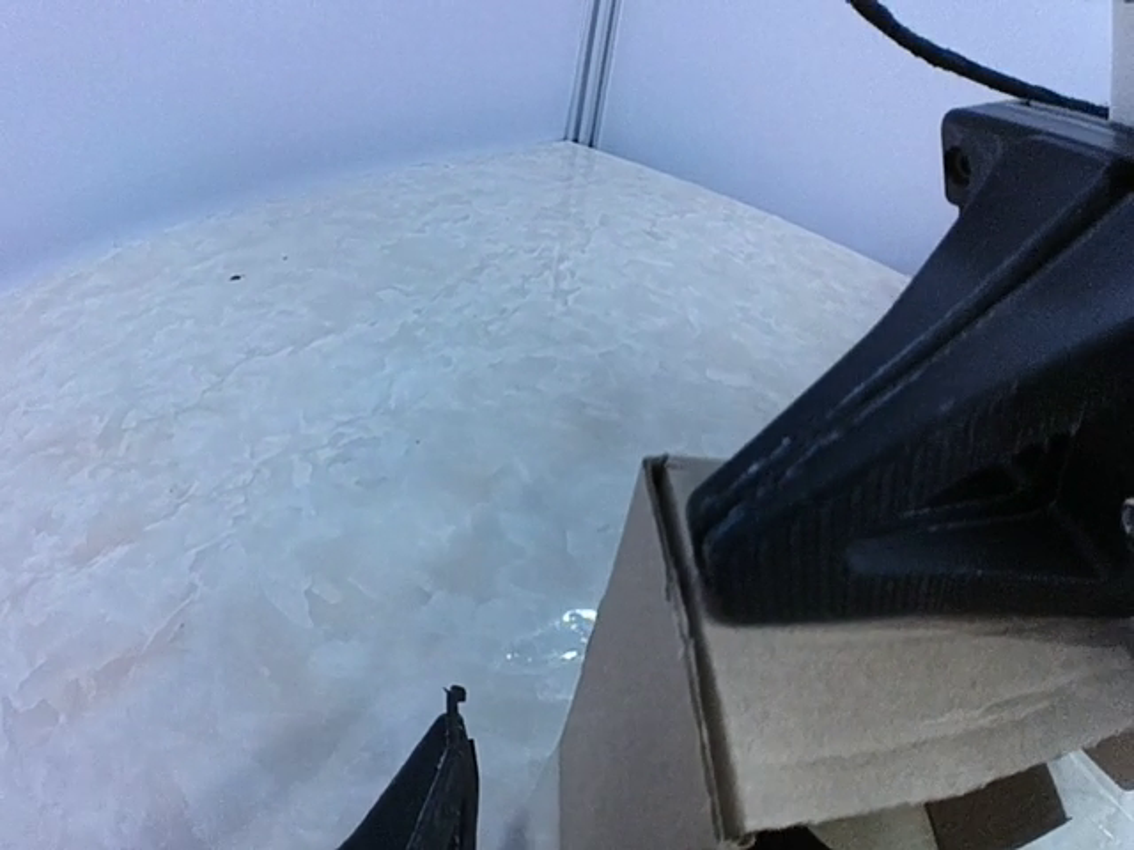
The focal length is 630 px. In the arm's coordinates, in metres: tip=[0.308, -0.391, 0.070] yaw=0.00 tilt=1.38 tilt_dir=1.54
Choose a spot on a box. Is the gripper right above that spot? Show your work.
Box: pixel (714, 734)
Going straight down, the gripper lands at: (539, 835)
Gap right in the picture ≈ 0.010 m
Gap up in the picture ≈ -0.016 m (measured parallel to the ground, though from here the point appears above the landing spot)
Picture right, in the arm's axes = (cos(yaw), sin(yaw)) = (cos(0.00), sin(0.00)) = (1.000, 0.000)
Picture up, in the arm's axes = (-sin(yaw), cos(yaw)) = (0.000, 1.000)
Move = gap right × picture right + gap up × picture up = 0.010 × (1.000, 0.000) + (-0.016) × (0.000, 1.000) = (0.010, -0.016) m
Target = tip + move = (0.308, -0.391) + (0.010, -0.016) = (0.318, -0.407) m
Length of the move = √(0.010² + (-0.016)²) = 0.019 m
Lined up (within 0.02 m)? 0.019 < 0.02, so yes
